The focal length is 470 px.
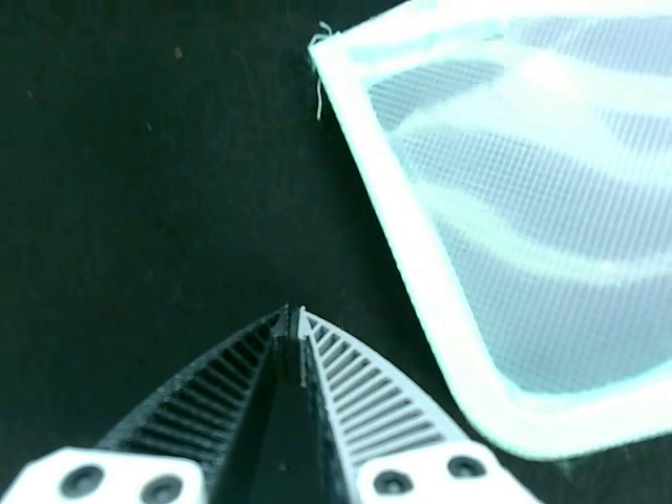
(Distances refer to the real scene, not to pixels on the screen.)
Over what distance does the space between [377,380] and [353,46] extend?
4.16 inches

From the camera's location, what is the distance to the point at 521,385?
5.34 inches

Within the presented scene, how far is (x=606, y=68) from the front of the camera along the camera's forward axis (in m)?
0.149

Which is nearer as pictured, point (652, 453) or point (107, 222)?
point (652, 453)

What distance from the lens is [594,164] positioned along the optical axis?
0.144 m

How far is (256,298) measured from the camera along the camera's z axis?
0.531 ft

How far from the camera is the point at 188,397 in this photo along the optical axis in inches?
3.82

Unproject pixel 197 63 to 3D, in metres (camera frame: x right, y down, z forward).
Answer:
(-0.054, -0.075, 0.186)

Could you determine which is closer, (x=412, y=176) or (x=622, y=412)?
(x=622, y=412)

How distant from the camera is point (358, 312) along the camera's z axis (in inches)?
6.03

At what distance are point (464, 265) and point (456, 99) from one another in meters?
0.056

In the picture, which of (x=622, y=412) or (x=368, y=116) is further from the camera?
(x=368, y=116)

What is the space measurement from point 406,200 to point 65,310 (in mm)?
136

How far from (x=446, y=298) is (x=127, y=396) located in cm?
11.8

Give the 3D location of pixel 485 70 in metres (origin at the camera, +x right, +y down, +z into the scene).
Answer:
(0.049, -0.061, 0.157)

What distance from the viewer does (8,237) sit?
190 millimetres

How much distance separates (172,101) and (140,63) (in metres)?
0.025

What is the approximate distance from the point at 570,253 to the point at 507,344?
0.033 meters

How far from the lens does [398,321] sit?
0.490ft

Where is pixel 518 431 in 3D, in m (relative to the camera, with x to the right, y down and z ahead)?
(0.039, 0.038, 0.103)

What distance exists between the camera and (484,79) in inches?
6.17
